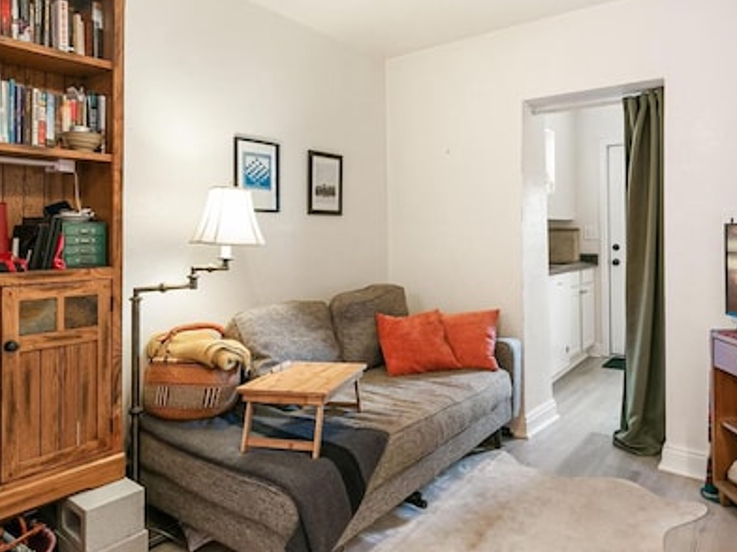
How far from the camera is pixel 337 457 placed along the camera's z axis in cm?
209

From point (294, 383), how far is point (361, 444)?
350 millimetres

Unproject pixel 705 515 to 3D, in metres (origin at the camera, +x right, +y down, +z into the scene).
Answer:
(1.52, 1.07, 2.57)

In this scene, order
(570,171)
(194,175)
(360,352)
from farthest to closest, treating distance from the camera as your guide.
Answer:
1. (570,171)
2. (360,352)
3. (194,175)

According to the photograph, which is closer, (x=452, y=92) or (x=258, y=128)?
(x=258, y=128)

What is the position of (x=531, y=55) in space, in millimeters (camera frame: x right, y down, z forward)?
(1023, -1391, 3347)

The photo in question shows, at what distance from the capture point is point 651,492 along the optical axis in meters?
2.80

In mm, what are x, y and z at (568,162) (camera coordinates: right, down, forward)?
(2050, -1173, 5536)

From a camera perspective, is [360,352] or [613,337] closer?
[360,352]

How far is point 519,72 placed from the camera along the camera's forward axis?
11.2 feet

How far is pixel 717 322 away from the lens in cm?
288

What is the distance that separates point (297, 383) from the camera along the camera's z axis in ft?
7.11

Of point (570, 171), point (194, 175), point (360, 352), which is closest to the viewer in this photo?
point (194, 175)

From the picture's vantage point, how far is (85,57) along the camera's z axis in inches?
79.7

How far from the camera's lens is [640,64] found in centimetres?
298

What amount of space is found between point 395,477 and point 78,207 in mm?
1734

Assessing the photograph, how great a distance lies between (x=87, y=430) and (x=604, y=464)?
8.54ft

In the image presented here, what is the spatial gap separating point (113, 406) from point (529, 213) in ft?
8.56

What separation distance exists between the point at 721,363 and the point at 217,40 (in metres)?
2.97

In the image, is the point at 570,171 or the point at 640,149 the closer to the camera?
the point at 640,149

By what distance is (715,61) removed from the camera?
2.76 metres

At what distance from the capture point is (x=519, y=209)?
137 inches

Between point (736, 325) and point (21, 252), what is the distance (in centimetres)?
328
